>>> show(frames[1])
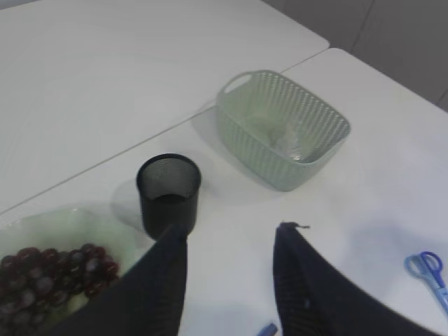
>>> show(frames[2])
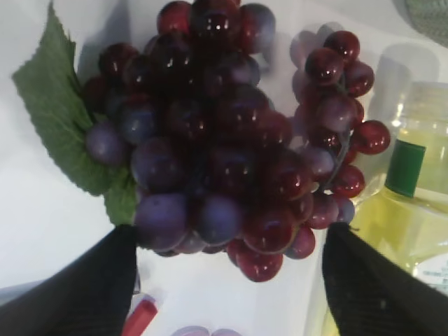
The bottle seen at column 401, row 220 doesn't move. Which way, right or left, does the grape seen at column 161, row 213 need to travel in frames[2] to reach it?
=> right
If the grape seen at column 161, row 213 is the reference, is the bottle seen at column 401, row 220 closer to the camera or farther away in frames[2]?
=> farther
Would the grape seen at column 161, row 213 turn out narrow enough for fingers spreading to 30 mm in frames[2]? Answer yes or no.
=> yes
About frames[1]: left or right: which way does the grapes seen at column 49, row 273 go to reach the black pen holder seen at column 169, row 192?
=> right
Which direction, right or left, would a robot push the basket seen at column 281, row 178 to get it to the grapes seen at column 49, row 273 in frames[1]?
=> left
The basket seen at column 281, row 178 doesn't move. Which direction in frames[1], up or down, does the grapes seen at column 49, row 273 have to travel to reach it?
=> up
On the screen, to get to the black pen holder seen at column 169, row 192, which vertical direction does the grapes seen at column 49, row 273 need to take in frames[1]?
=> up
